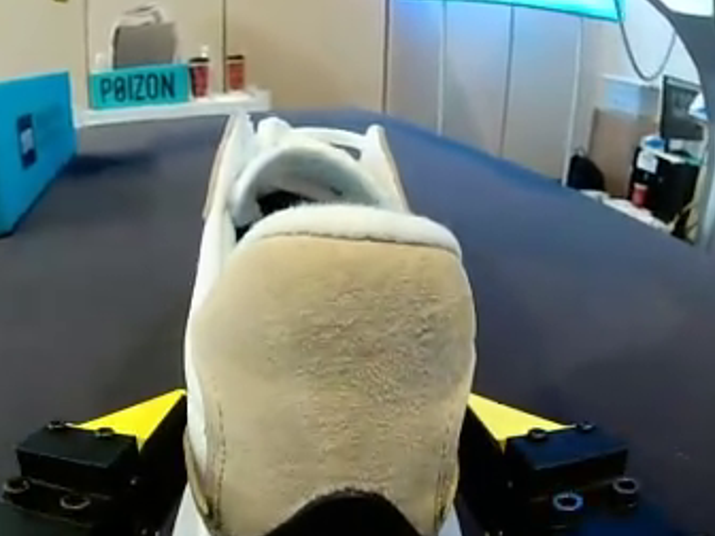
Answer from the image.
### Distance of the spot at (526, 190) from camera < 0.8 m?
yes

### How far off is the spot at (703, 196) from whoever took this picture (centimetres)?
Looks like 64.7 cm.

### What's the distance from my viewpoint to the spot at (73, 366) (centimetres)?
19.6 cm or so.

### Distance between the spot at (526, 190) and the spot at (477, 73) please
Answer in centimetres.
It comes to 214.6 cm.

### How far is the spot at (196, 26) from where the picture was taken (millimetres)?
Close to 1888 mm.

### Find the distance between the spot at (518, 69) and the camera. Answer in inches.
Maybe 93.1 in.

